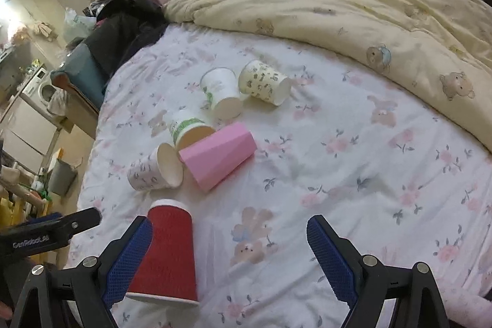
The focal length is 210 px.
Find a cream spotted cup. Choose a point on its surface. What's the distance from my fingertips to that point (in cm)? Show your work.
Where the fingertips would meet: at (231, 218), depth ≈ 12.9 cm
Cream spotted cup: at (265, 82), depth ≈ 31.4 cm
Forward = object depth - fingertip depth = 31.4 - 12.9 = 18.5 cm
Right of the fingertips ≈ 5.6 cm
Down from the fingertips ≈ -16.1 cm
Total distance = sqrt(forward^2 + right^2 + down^2) = sqrt(18.5^2 + 5.6^2 + (-16.1)^2) = 25.2 cm
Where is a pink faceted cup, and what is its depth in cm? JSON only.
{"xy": [217, 155], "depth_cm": 26.9}
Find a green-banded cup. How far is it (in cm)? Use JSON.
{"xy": [188, 129], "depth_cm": 28.7}
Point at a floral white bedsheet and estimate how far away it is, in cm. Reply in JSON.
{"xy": [357, 172], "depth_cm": 23.0}
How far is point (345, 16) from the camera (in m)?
0.308
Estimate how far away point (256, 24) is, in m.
0.443
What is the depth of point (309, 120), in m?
0.301
